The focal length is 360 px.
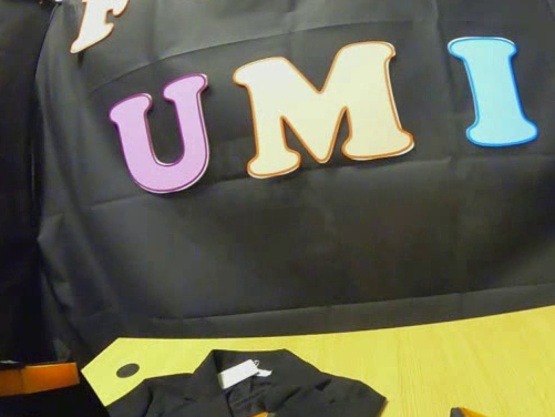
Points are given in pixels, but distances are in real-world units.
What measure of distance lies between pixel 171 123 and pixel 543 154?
868mm

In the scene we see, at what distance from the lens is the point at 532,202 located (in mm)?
670

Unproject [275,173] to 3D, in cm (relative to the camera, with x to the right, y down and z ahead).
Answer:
(-0.6, -9.0, 81.8)

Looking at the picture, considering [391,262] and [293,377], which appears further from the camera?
[391,262]

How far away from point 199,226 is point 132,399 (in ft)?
1.619

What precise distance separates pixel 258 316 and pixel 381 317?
1.012 ft

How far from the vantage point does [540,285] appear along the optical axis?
2.295 feet

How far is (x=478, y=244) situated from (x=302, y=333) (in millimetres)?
492

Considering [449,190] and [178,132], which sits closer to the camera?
[449,190]

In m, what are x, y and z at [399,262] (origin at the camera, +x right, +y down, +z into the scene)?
(0.272, 0.131, 0.776)

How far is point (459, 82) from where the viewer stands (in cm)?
67.7

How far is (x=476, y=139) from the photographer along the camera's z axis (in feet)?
2.234

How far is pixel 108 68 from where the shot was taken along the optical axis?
90.5 centimetres

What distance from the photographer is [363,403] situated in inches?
15.50

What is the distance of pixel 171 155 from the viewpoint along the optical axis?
895 millimetres

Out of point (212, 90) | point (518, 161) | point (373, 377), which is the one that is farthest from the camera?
point (212, 90)

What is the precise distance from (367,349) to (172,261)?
579 mm

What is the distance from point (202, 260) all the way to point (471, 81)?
780 millimetres

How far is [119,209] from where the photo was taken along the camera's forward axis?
941 mm

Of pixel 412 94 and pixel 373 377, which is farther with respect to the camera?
pixel 412 94

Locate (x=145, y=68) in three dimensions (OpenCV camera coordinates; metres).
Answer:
(-0.365, -0.440, 0.875)

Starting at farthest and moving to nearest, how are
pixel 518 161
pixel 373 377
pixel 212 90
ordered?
pixel 212 90, pixel 518 161, pixel 373 377

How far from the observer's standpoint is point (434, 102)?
0.698 metres
